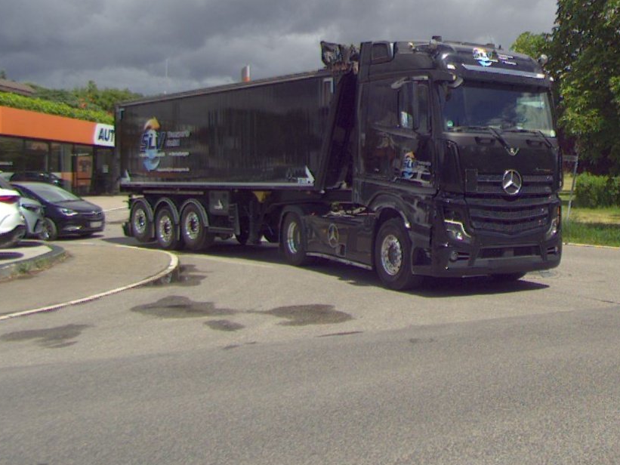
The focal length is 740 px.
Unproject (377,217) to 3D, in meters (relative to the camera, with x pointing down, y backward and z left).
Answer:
(-0.22, -11.53, -1.06)

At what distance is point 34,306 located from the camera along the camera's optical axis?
9.88 m

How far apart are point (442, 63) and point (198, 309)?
15.0ft

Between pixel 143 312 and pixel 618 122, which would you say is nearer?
pixel 143 312

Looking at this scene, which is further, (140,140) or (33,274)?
(140,140)

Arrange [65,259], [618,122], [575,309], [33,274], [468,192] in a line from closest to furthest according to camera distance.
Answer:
1. [575,309]
2. [468,192]
3. [33,274]
4. [65,259]
5. [618,122]

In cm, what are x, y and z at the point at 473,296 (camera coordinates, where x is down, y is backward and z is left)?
(84, -999, -223)

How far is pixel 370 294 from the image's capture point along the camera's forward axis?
1020 centimetres

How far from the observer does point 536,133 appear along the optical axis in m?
10.9

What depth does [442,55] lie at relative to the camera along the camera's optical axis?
1040 centimetres

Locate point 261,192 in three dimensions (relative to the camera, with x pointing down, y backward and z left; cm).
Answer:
(-81, -1589, 97)

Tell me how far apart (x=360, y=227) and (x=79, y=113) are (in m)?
34.7

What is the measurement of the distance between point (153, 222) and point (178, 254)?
3136 mm

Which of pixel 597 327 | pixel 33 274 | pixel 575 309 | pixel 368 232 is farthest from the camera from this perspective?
pixel 33 274

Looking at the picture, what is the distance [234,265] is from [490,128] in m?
5.54

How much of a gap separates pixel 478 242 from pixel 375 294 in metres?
1.80

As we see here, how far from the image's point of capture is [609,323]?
797 centimetres

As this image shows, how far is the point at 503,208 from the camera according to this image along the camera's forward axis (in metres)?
10.7

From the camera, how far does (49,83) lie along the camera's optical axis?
51.5m

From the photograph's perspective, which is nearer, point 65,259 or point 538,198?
point 538,198

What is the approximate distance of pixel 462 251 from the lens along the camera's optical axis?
415 inches

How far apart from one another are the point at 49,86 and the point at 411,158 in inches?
1769

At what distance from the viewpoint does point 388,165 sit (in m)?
11.2
